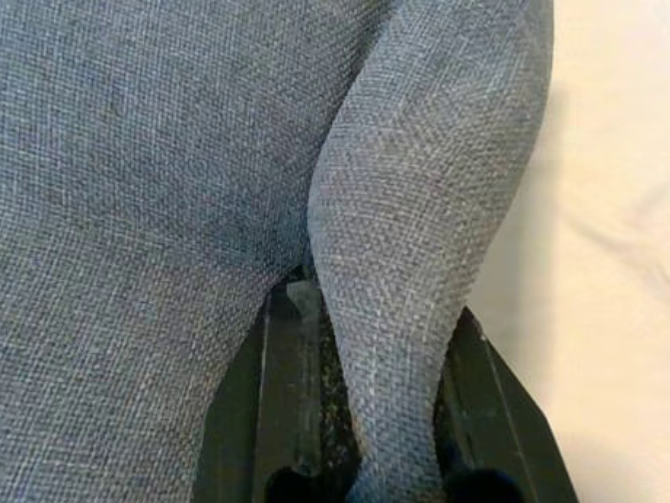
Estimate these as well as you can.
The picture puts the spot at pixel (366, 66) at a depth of 9.7 centimetres.
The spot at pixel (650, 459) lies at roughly 32.1 centimetres from the camera.
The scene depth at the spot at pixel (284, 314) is 8.3 centimetres.
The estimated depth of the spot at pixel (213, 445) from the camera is 6.8 centimetres.
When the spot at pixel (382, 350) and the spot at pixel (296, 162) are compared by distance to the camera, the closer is the spot at pixel (382, 350).
